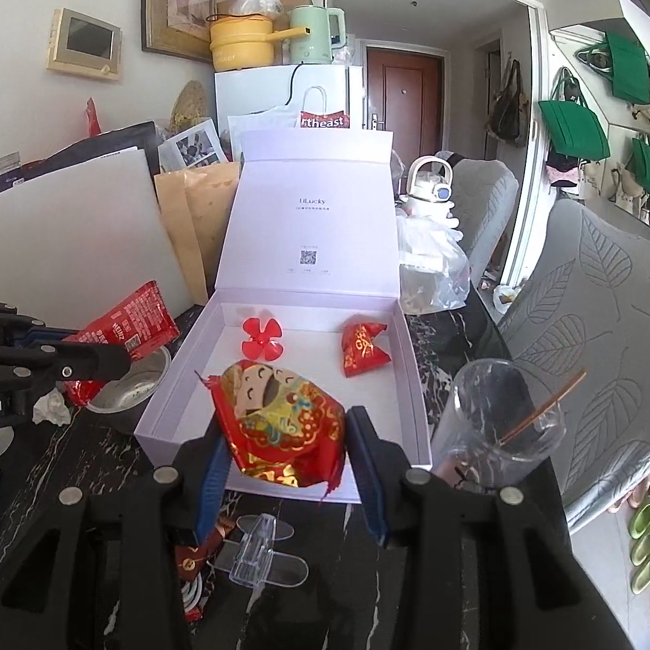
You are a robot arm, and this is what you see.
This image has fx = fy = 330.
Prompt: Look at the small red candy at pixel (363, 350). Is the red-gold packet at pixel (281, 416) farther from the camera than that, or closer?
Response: closer

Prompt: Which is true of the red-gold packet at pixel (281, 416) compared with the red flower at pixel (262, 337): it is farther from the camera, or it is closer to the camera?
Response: closer

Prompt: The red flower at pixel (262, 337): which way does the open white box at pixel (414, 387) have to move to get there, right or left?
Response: left

